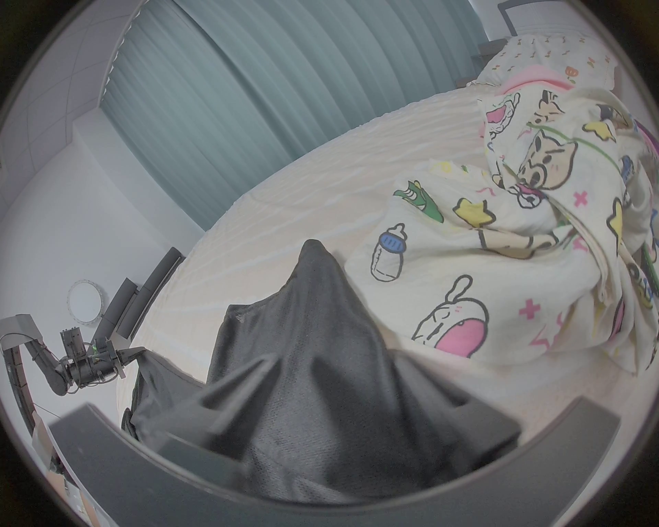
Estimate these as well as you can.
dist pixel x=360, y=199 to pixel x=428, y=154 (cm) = 12.5
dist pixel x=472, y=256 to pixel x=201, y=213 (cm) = 258.2
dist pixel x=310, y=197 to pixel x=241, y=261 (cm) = 17.2
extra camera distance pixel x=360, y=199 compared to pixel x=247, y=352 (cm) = 8.4
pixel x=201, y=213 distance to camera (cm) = 191.9
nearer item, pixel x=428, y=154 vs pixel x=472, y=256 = pixel x=472, y=256
